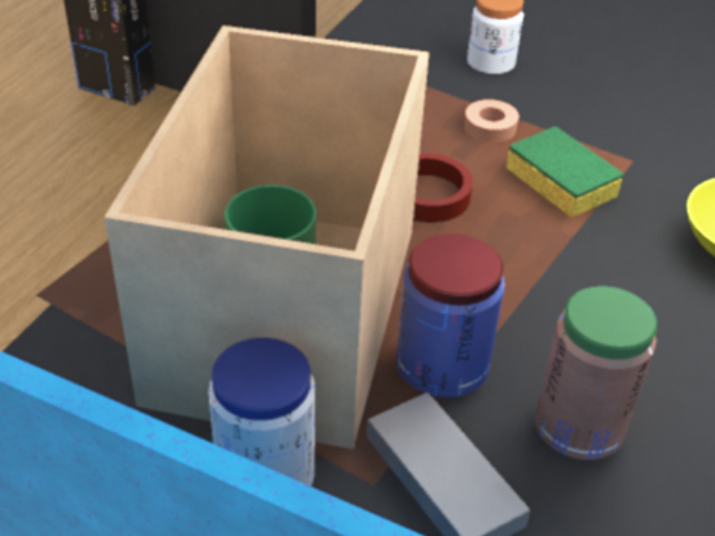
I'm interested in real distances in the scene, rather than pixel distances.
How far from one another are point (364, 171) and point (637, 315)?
1.134ft

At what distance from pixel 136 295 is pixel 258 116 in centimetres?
29.3

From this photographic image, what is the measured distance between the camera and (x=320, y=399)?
854 millimetres

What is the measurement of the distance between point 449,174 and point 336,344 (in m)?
0.422

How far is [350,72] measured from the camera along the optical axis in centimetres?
98.4

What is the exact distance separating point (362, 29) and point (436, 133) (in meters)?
0.264

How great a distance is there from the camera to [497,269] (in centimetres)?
87.4

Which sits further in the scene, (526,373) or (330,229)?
(330,229)

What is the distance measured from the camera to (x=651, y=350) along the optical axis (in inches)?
32.34

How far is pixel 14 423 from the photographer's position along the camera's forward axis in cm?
65.7

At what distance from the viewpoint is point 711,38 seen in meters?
1.443

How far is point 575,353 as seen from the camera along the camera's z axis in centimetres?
81.6

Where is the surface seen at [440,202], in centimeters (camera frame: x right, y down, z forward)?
(8.9, -7.1, 111.2)

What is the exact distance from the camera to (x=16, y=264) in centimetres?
243.5

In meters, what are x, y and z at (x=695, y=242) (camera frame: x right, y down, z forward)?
(0.361, -0.027, 1.116)
